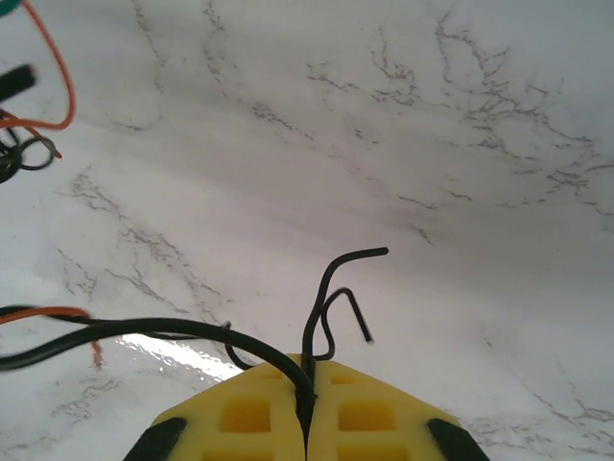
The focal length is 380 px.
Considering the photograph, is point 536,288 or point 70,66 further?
point 70,66

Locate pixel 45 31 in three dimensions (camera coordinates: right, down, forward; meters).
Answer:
(-0.128, -0.099, 0.184)

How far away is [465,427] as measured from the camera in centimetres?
15.6

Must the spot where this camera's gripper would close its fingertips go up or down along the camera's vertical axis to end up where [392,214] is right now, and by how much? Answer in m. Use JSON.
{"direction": "up", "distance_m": 0.043}

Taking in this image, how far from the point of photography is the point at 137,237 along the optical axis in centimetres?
17.9

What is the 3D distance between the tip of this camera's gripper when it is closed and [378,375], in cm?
7.9

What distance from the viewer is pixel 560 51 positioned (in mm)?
145

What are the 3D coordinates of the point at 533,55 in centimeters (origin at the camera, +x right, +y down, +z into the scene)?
(8.9, -7.0, 14.7)

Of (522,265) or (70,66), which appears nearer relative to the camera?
(522,265)

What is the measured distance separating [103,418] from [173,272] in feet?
0.273

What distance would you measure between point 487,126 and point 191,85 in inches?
5.09

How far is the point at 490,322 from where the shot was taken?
0.503 ft

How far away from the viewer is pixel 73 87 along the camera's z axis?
0.598 feet

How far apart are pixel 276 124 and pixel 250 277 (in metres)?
0.068

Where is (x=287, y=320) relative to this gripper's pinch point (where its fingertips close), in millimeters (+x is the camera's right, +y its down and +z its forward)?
(-9, 3, 75)

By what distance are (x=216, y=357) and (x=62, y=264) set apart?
3.57 inches

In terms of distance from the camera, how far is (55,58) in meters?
0.183

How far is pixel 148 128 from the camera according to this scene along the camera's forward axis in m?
0.176

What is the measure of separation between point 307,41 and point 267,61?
19 mm

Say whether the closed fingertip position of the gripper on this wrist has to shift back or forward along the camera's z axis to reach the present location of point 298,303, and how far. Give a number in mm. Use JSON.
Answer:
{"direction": "forward", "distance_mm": 74}

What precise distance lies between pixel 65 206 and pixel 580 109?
9.10 inches

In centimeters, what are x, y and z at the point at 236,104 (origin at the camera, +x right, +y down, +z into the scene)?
(-3.2, -5.8, 16.9)

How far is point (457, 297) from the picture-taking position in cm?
15.5

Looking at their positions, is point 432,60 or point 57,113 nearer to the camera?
point 432,60

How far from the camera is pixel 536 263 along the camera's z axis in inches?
5.89
